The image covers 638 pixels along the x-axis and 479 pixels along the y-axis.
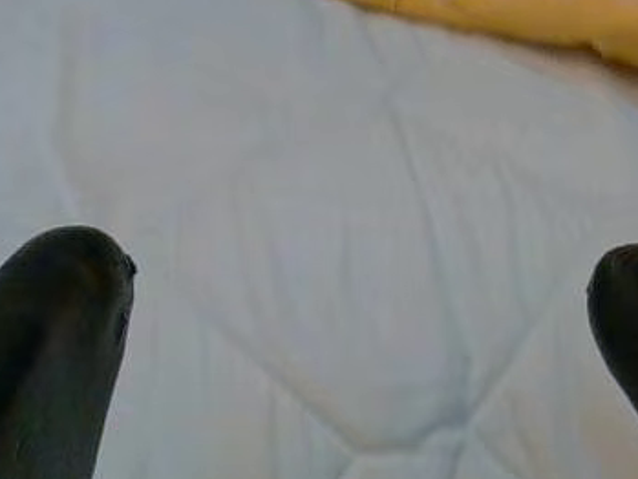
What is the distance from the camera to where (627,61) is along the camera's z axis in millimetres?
299

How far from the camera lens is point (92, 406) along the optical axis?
8.8 cm

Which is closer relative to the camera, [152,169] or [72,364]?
[72,364]

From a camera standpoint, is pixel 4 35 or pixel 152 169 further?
pixel 4 35

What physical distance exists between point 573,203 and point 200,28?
7.02 inches

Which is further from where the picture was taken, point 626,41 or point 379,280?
point 626,41

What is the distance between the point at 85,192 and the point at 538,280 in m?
0.151

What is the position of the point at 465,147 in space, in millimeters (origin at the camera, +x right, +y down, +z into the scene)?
(52, -33, 268)

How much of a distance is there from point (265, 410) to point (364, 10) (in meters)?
0.206

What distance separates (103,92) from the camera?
0.292 m

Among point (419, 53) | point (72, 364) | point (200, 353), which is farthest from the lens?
point (419, 53)

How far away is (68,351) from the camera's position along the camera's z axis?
7.8 cm

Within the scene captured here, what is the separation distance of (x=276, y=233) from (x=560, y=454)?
105 millimetres

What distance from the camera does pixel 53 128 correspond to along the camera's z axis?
276mm

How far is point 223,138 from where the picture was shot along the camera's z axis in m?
0.273

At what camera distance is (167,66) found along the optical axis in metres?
0.306

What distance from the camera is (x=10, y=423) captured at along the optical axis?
0.065 metres

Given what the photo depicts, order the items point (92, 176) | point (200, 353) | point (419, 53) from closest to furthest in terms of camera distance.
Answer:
point (200, 353)
point (92, 176)
point (419, 53)

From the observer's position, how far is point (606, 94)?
0.947 feet

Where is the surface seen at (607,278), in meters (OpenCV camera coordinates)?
(0.038, 0.005, 0.100)

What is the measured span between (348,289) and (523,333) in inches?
2.08

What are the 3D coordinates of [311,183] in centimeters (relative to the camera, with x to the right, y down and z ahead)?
(-0.3, -1.9, 25.5)

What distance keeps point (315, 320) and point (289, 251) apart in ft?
0.086
